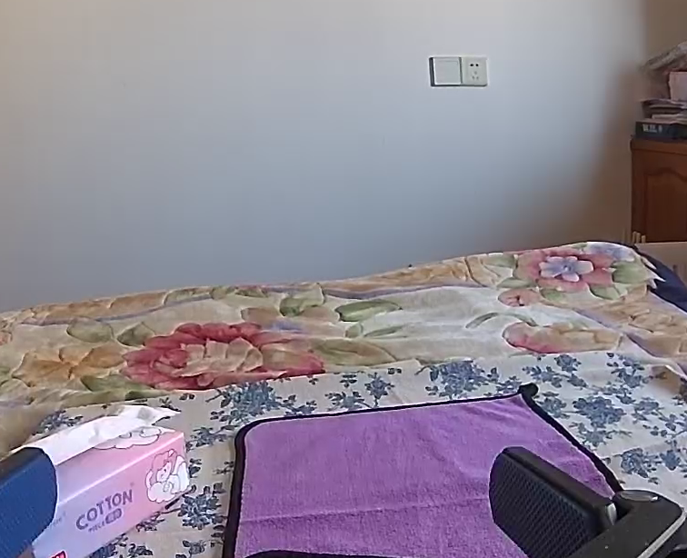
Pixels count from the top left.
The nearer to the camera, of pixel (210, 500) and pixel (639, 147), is pixel (210, 500).
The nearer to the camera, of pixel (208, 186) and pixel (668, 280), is pixel (668, 280).
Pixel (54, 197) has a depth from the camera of 6 feet.
